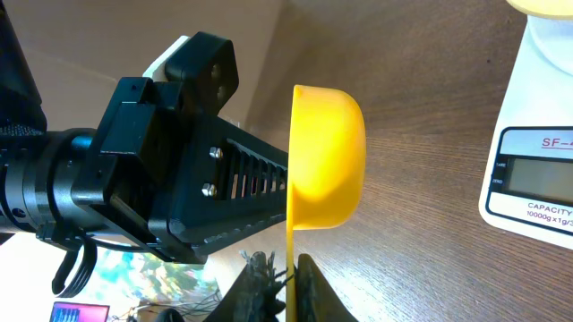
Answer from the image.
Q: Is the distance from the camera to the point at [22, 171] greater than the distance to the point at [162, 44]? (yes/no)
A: No
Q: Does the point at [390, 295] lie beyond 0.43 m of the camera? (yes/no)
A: No
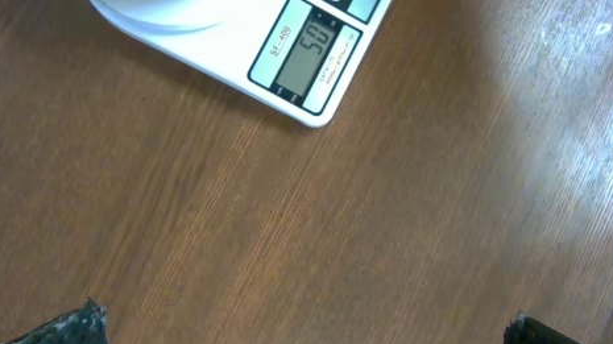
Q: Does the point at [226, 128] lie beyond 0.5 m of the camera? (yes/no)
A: No
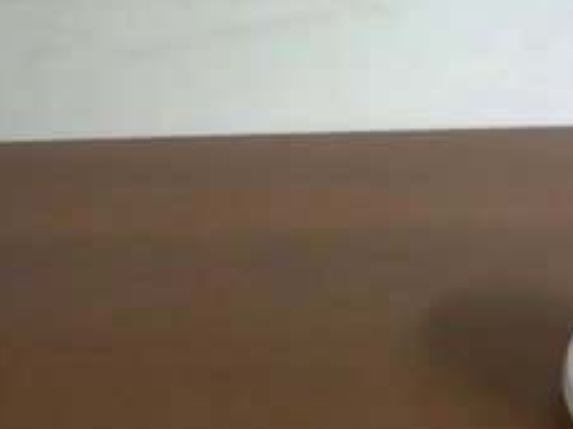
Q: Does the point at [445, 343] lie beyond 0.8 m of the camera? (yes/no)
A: No
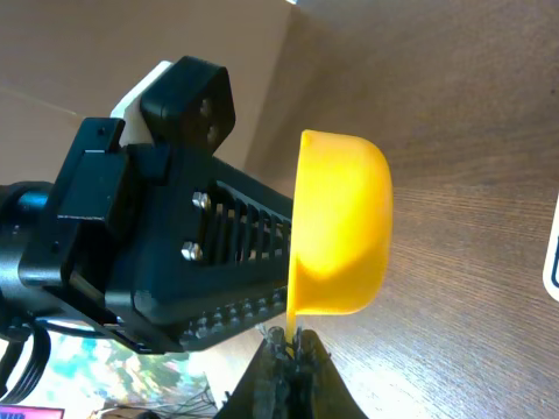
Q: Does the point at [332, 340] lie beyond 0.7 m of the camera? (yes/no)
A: No
